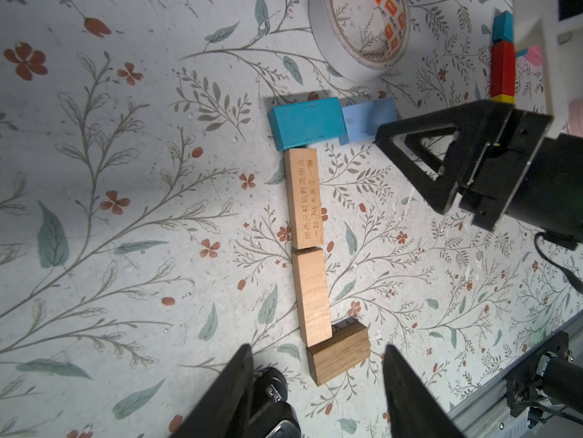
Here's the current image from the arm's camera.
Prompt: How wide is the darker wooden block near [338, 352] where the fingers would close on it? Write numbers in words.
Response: Three centimetres

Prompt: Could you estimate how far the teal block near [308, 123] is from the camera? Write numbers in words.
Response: Nineteen centimetres

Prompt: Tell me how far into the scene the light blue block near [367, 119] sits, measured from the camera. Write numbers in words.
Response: Twenty-one centimetres

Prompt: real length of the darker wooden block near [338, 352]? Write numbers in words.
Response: Six centimetres

